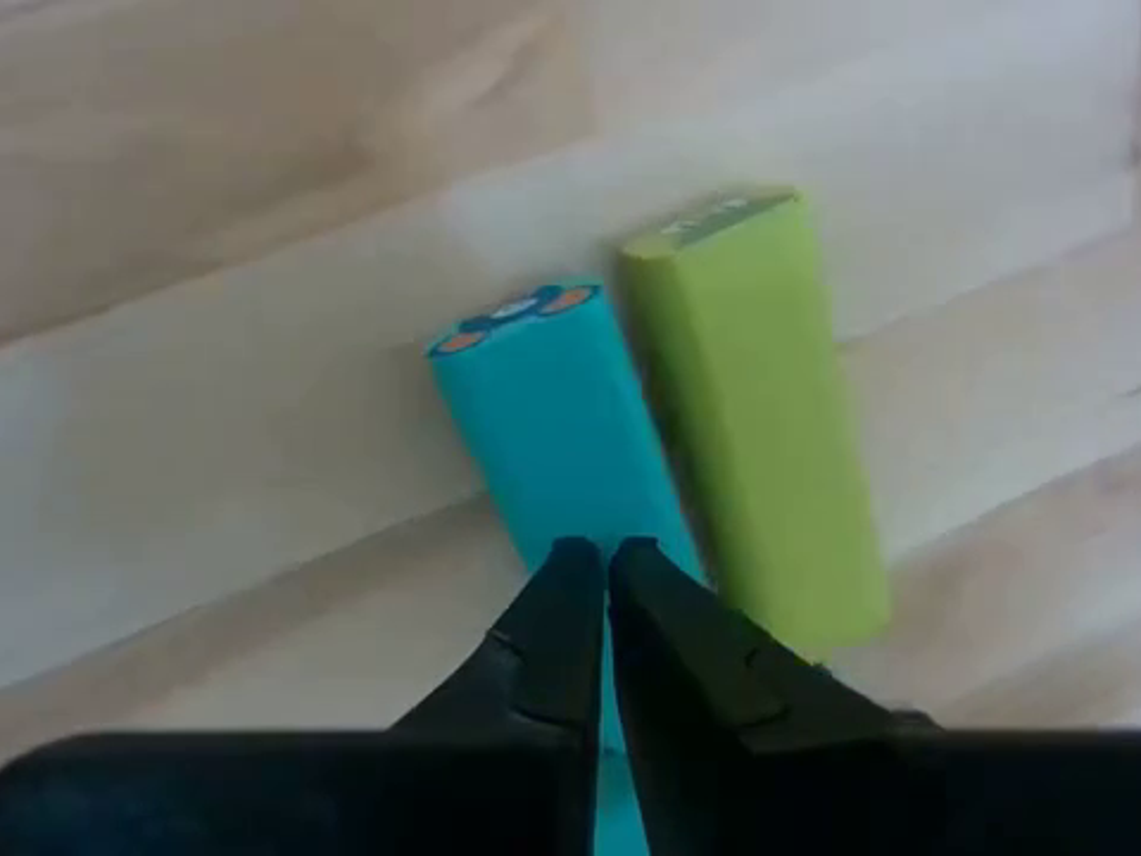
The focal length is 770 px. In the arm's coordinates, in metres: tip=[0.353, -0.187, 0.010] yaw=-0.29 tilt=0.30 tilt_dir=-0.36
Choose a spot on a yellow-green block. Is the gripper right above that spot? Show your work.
Yellow-green block: at (754, 407)
Where the gripper would land: (563, 513)
Error right in the picture ≈ 0.024 m
Error up in the picture ≈ 0.021 m
Picture right, in the arm's axes = (cos(yaw), sin(yaw)) = (cos(-0.29), sin(-0.29)) = (0.958, -0.286)
Picture up, in the arm's axes = (-sin(yaw), cos(yaw)) = (0.286, 0.958)
Move = error right * picture right + error up * picture up = 0.024 * (0.958, -0.286) + 0.021 * (0.286, 0.958) = (0.029, 0.013) m
Goal = tip + move = (0.353, -0.187) + (0.029, 0.013) = (0.382, -0.174) m
Distance to move = sqrt(0.029^2 + 0.013^2) = 0.032 m
Lined up (within 0.02 m)? 0.032 >= 0.02, so no
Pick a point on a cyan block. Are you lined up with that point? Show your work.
Cyan block: at (564, 441)
Where the gripper would land: (563, 513)
Error right in the picture ≈ -0.006 m
Error up in the picture ≈ 0.019 m
Picture right, in the arm's axes = (cos(yaw), sin(yaw)) = (cos(-0.29), sin(-0.29)) = (0.958, -0.286)
Picture up, in the arm's axes = (-sin(yaw), cos(yaw)) = (0.286, 0.958)
Move = error right * picture right + error up * picture up = -0.006 * (0.958, -0.286) + 0.019 * (0.286, 0.958) = (0.000, 0.020) m
Goal = tip + move = (0.353, -0.187) + (0.000, 0.020) = (0.353, -0.167) m
Distance to move = sqrt(0.000^2 + 0.020^2) = 0.02000 m
Lined up (within 0.02 m)? 0.02000 >= 0.02, so no
